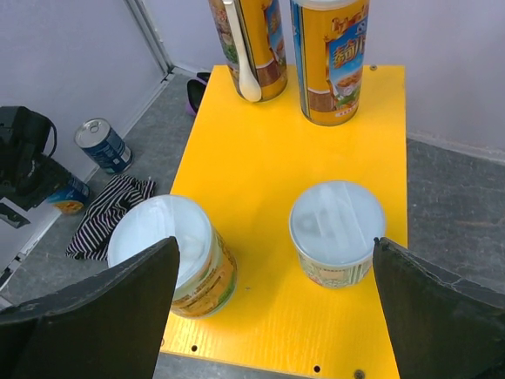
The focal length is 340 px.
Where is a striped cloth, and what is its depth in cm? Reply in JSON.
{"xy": [124, 192], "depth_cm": 75.8}
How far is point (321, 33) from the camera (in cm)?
27.3
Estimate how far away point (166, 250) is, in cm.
13.3
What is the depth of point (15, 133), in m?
0.525
